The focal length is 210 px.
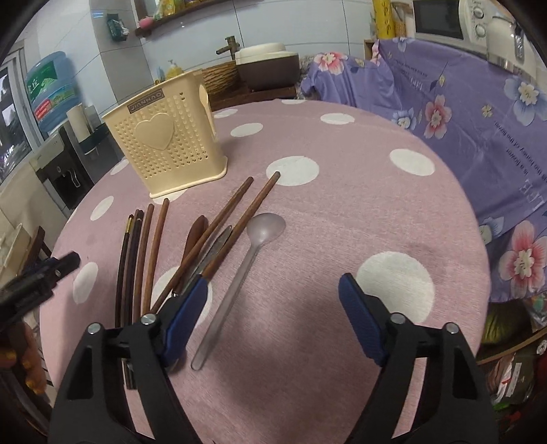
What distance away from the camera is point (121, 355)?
0.054 m

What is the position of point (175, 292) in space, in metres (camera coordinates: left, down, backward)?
(0.086, 0.063, -0.165)

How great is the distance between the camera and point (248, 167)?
0.292m

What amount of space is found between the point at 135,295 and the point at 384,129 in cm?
44.5

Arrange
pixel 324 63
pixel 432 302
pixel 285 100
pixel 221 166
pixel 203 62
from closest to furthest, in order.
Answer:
pixel 432 302, pixel 221 166, pixel 285 100, pixel 324 63, pixel 203 62

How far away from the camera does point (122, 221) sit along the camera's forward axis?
0.270 metres

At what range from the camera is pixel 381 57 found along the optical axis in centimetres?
67.1

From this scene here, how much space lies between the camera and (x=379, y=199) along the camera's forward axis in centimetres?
20.5

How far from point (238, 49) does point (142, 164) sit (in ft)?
3.291

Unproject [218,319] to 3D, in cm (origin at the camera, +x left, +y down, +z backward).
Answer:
(4.3, 7.8, -14.9)

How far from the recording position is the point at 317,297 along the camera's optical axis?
150mm

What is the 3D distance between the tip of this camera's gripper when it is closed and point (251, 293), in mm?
43

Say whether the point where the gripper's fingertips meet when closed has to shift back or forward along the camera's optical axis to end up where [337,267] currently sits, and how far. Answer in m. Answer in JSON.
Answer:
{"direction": "forward", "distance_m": 0.034}

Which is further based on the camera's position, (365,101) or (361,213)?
(365,101)

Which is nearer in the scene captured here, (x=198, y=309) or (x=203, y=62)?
(x=198, y=309)

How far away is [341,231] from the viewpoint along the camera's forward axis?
0.187 meters

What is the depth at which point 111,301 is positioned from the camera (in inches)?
6.77

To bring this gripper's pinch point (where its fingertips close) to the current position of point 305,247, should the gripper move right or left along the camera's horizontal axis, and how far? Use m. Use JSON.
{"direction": "right", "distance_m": 0.027}

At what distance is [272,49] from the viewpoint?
1.796ft

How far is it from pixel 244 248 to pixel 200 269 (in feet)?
0.152

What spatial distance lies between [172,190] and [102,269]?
6.24 inches

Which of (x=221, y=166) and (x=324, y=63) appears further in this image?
(x=324, y=63)

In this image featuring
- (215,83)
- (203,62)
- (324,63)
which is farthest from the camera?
(203,62)

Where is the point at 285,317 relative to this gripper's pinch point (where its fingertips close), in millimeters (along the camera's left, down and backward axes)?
(-8, 34, -14)

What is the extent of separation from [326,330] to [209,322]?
9.0cm

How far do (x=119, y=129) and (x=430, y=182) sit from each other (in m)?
0.409

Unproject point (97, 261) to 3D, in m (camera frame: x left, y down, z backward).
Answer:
(0.252, 0.058, -0.220)
